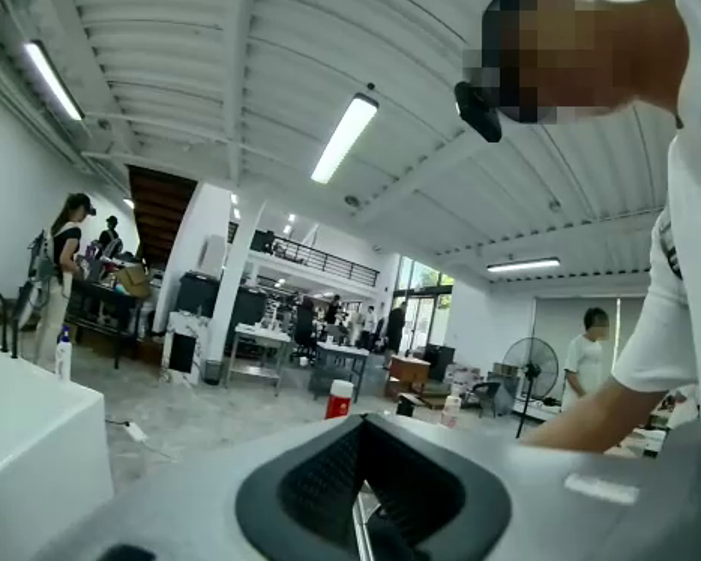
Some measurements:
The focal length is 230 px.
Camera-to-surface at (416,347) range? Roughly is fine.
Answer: 468 centimeters
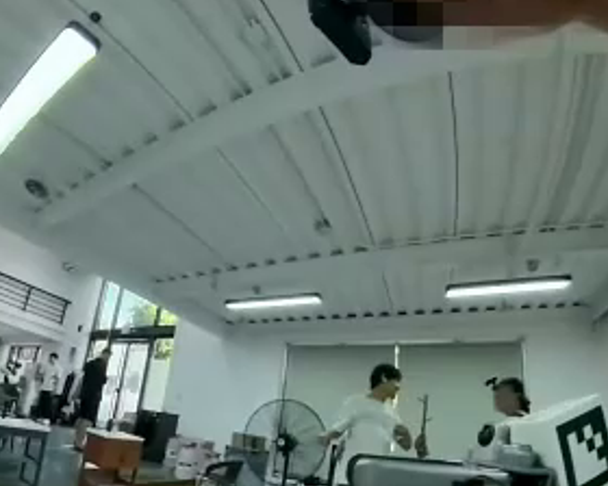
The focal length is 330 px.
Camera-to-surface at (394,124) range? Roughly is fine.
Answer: 210 centimeters
